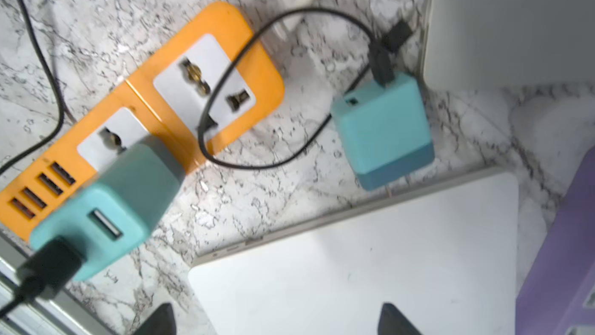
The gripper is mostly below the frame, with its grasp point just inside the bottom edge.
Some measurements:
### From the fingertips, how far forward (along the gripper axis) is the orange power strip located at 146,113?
6.2 centimetres in the pointing direction.

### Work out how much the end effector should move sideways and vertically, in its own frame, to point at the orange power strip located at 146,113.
It's 6.2 centimetres left and 4.8 centimetres up in the gripper's frame.

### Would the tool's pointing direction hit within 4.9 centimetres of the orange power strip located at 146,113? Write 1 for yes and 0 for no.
0

